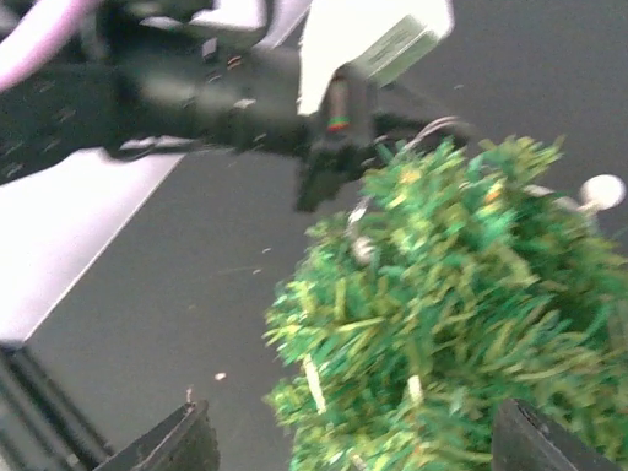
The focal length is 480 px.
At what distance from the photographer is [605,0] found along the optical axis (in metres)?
0.530

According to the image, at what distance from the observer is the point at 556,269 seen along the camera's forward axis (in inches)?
6.49

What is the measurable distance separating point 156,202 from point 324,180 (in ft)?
1.400

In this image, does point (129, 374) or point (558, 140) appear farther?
point (129, 374)

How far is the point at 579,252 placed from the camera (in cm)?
16.7

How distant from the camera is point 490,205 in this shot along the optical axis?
129 millimetres

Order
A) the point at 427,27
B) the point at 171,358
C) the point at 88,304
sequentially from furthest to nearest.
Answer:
1. the point at 88,304
2. the point at 171,358
3. the point at 427,27

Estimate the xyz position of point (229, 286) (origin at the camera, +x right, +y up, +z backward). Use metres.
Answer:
(-0.090, -0.055, -0.520)

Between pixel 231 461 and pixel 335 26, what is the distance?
14.76 inches

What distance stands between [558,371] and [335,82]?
0.164 metres

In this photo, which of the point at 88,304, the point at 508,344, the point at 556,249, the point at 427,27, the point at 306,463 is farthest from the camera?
the point at 88,304

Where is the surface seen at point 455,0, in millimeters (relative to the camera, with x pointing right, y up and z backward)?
(181, 299, -612)

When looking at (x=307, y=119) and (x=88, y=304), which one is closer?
(x=307, y=119)

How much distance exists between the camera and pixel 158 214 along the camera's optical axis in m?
0.611

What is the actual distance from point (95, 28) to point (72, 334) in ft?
1.492

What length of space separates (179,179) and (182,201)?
0.121ft

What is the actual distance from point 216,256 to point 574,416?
1.475 feet

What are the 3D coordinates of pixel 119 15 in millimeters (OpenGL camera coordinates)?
(-87, 98, -223)

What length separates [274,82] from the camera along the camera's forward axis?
24.1 cm

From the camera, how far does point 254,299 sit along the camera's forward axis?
0.500 metres

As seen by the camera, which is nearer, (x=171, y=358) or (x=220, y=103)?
(x=220, y=103)

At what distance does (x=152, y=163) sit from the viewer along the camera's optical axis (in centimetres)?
67.0

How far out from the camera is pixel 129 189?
0.677m
